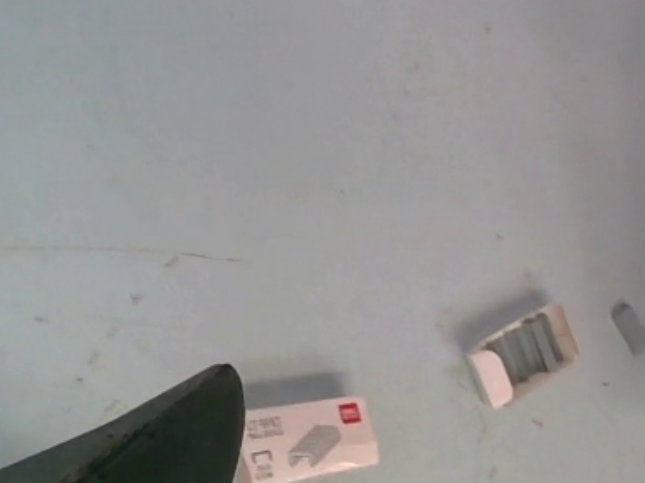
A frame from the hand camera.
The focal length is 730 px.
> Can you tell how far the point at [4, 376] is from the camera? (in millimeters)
268 millimeters.
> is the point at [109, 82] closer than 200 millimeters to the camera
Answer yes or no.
No.
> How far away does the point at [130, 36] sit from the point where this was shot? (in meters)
0.313 meters.
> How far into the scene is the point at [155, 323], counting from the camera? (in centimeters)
29.2 centimeters.
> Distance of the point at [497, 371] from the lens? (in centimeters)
33.8 centimeters.
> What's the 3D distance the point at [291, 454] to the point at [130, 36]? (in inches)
6.9 inches.
